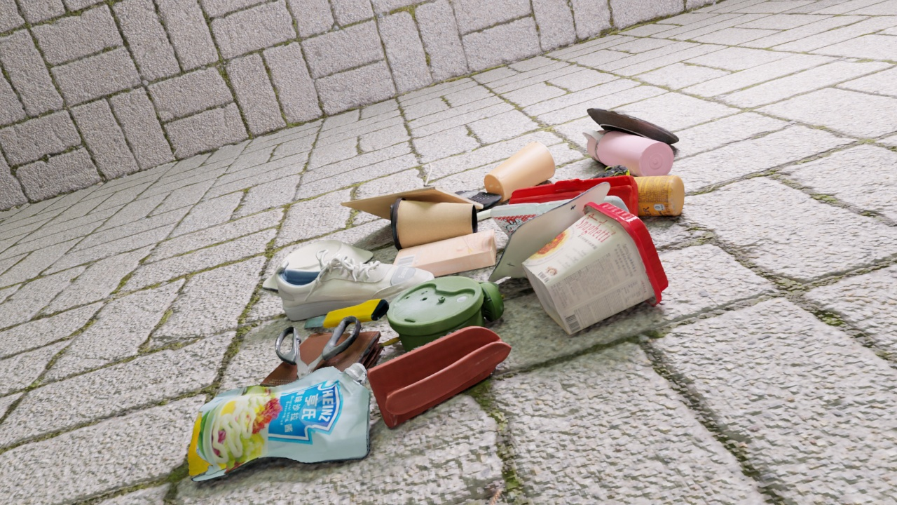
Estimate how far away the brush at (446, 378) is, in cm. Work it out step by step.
Edge pixels: (378, 408), (508, 344)
True size across the view ≈ 14.8 cm
Size in pixels = √((508 − 378)² + (408 − 344)²) = 145 px
Focal length ≈ 640 px
Depth = focal length × true size / size in pixels = 640 × 14.8 / 145 = 65.3 cm
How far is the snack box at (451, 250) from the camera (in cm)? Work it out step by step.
Edge pixels: (394, 264), (496, 243)
True size across the view ≈ 15.8 cm
Size in pixels = √((496 − 394)² + (264 − 243)²) = 104 px
Depth = focal length × true size / size in pixels = 640 × 15.8 / 104 = 97.2 cm
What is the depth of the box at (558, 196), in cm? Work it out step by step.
Edge pixels: (490, 215), (637, 189)
True size across the view ≈ 21.5 cm
Size in pixels = √((637 − 490)² + (215 − 189)²) = 149 px
Depth = focal length × true size / size in pixels = 640 × 21.5 / 149 = 92.3 cm
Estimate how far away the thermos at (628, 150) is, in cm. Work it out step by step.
Edge pixels: (583, 135), (674, 157)
True size across the view ≈ 16.6 cm
Size in pixels = √((674 − 583)² + (157 − 135)²) = 94 px
Depth = focal length × true size / size in pixels = 640 × 16.6 / 94 = 113.0 cm
